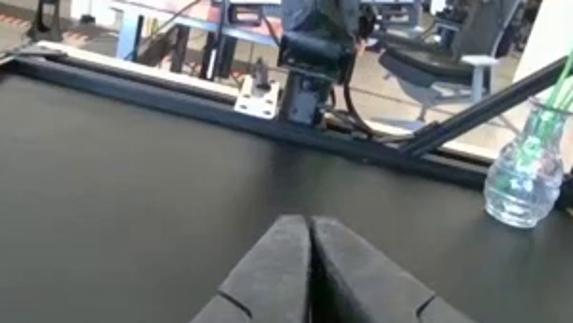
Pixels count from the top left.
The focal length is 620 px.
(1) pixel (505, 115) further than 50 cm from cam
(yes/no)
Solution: yes
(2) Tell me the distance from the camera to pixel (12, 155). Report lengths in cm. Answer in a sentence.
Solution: The camera's distance to pixel (12, 155) comes out to 53.1 cm.
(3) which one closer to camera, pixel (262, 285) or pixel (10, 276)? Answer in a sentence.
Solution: Checking pixel (262, 285) against pixel (10, 276), the one with less depth is pixel (262, 285).
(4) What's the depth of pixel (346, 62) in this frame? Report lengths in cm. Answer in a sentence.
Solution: Measured from the camera, pixel (346, 62) is 72.6 cm away.
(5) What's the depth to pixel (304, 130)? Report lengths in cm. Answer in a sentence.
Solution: Pixel (304, 130) is at a depth of 74.6 cm.
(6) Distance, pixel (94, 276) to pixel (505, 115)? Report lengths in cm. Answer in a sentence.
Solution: Pixel (94, 276) and pixel (505, 115) sit about 59.7 cm from each other.
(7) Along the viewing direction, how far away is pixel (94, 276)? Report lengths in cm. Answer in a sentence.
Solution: As far as I can tell, pixel (94, 276) is 40.2 cm from the camera.
